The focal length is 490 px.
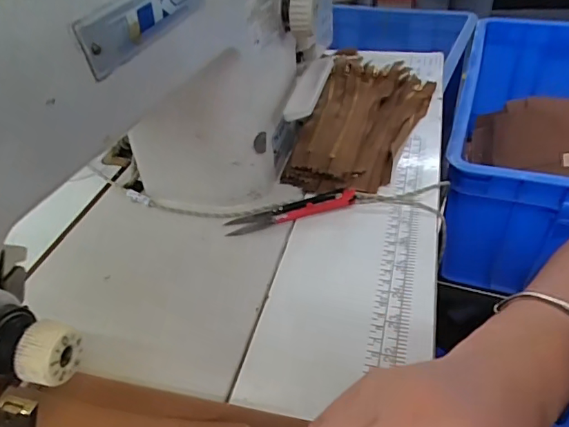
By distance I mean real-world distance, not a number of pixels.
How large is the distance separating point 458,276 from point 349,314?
1.295 feet

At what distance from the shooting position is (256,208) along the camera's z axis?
16.36 inches

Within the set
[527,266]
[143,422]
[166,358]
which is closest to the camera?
[143,422]

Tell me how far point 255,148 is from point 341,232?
0.311ft

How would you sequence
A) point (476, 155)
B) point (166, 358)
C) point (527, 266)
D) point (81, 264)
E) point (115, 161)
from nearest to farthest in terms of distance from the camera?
point (166, 358), point (81, 264), point (115, 161), point (527, 266), point (476, 155)

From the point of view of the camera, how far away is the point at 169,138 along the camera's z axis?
1.266ft

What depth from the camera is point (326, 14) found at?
0.543m

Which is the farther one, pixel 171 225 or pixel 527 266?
pixel 527 266

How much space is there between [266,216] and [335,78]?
0.712 feet

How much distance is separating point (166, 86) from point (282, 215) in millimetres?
131

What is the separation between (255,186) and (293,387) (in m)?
0.179

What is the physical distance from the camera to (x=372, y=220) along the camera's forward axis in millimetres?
391

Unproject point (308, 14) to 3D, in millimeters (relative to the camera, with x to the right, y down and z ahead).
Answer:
(19, -157, 388)

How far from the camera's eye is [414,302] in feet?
1.059

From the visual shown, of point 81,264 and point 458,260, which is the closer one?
point 81,264

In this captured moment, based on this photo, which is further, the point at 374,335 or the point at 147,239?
the point at 147,239

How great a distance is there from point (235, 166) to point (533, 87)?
2.210ft

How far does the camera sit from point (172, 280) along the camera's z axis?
14.15 inches

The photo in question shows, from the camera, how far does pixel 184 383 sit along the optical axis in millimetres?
290

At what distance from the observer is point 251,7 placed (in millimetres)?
344

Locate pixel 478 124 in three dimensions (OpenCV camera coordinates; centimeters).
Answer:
(33.7, -15.4, 85.1)

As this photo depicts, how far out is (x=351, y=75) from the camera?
538 millimetres

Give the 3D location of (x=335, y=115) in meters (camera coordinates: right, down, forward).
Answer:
(0.051, -0.097, 0.490)
